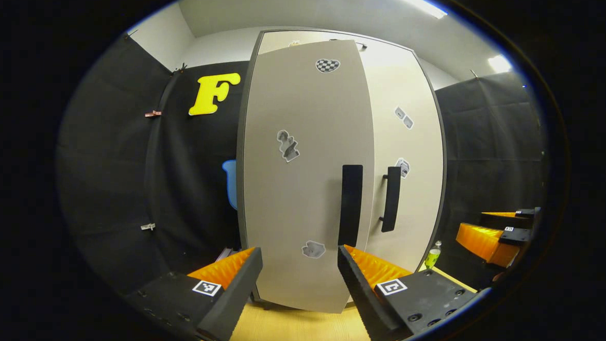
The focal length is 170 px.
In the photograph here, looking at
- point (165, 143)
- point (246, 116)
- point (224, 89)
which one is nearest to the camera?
point (246, 116)

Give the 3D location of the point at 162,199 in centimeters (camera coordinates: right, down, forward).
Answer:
(-78.2, 18.3, 65.2)

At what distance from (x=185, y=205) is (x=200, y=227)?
0.164 m

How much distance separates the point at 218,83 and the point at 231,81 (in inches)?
3.29

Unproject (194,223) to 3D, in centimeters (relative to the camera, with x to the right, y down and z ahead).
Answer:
(-61.5, 34.3, 73.8)

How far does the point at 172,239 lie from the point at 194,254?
16.6 cm

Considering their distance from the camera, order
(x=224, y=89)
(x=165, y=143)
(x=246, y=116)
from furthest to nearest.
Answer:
(x=224, y=89) → (x=165, y=143) → (x=246, y=116)

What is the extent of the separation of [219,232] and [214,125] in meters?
0.670

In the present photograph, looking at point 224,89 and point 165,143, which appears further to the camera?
point 224,89

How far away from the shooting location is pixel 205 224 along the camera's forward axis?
0.761 meters

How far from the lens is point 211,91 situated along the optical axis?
748 millimetres

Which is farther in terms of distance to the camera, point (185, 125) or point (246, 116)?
point (185, 125)

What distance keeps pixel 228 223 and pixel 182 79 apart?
1.072 metres

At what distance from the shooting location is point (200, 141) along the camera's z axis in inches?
29.57

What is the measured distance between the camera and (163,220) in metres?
0.643

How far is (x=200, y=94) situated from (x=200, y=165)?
48.2 cm

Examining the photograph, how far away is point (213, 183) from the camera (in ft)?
2.558

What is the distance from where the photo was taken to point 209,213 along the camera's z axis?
0.771 m

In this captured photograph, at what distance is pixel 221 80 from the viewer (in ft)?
2.507

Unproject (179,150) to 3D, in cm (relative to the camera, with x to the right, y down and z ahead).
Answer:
(-67.6, -12.8, 70.9)

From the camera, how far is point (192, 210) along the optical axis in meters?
0.738

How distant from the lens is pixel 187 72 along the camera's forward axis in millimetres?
685
